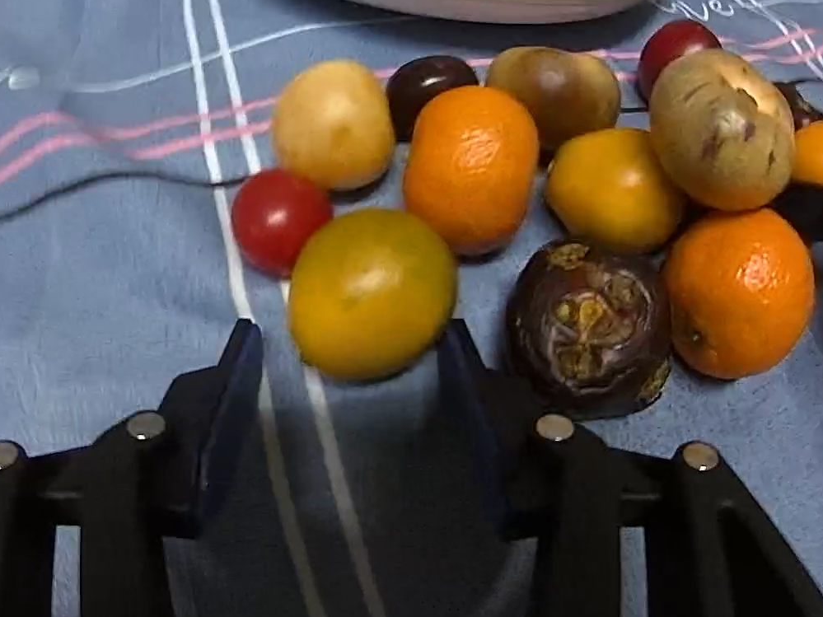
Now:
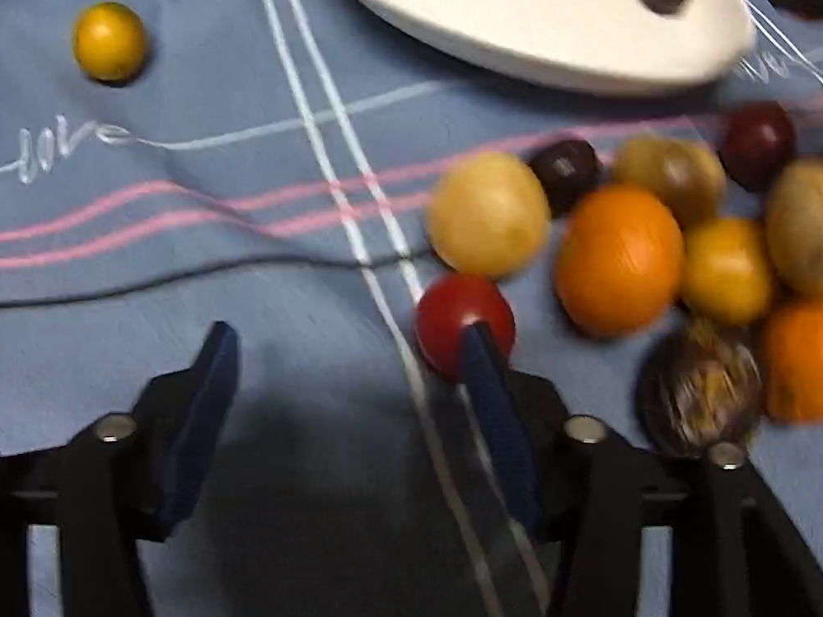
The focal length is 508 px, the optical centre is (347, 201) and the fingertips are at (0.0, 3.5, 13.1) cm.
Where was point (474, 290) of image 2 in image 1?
[286, 188]
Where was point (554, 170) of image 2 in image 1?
[421, 88]
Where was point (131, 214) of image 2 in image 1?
[23, 145]
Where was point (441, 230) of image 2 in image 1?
[275, 135]
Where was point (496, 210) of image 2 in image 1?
[324, 110]
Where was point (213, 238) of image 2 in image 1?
[81, 160]
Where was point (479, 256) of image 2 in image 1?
[303, 155]
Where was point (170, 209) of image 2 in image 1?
[50, 136]
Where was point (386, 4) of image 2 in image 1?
out of view
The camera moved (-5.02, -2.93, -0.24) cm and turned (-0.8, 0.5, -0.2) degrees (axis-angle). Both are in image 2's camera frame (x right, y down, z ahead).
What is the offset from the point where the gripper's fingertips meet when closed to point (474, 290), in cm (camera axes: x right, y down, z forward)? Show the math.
In image 1: (286, 188)
Lens distortion: small
Without the rotation = (286, 188) rotated by (0.8, -0.5, 0.2) degrees = (282, 181)
Parallax in x = 282 - 474 = -192 px
Pixels from centre = 282 - 347 = -65 px
Depth = (focal length * move right - pixels from centre * move ahead) / parallax = (508 * (-5.02) - (-65) * (-0.24)) / (-192) = (-2550.16 - 15.6) / (-192) = -2565.76 / (-192) = 13.4 cm
Right of the camera ≈ 3.5 cm
Down from the camera ≈ 2.4 cm
From the fingertips = (right, down, depth) - fingertips = (3.5, 2.4, 13.4) - (0.0, 3.5, 13.1) = (3.5, -1.1, 0.3) cm
Would closing now pinch that exact spot? maybe
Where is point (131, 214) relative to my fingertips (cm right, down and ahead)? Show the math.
In image 1: (23, 145)
Lens distortion: too large to triangulate
Depth by eye ≈ 16.8 cm
Right of the camera ≈ -7.6 cm
Down from the camera ≈ 0.5 cm
From the fingertips = (right, down, depth) - fingertips = (-7.6, 0.5, 16.8) - (0.0, 3.5, 13.1) = (-7.6, -3.0, 3.7) cm
Would closing now pinch that exact spot? no
